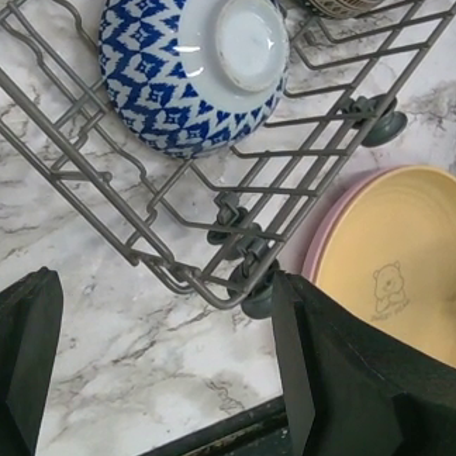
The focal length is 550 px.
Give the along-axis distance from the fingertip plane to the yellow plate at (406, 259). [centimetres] 17.8 centimetres.
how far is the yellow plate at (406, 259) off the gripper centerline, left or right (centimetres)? Right 18.2 centimetres.
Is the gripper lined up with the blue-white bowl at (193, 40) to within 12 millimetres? Nope.
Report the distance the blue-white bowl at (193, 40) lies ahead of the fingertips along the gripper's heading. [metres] 0.155 metres.
